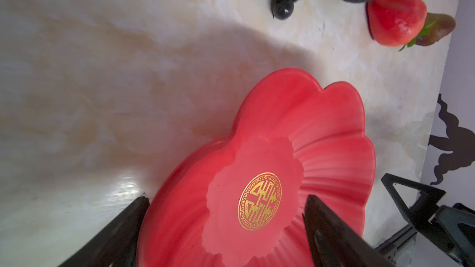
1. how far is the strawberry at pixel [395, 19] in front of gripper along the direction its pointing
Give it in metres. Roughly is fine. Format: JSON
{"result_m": 0.19}
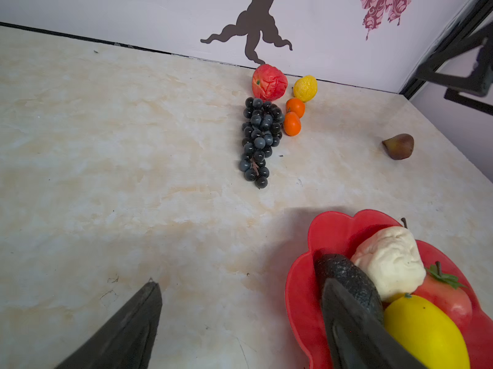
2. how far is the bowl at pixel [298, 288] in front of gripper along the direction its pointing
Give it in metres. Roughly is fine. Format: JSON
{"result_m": 0.08}
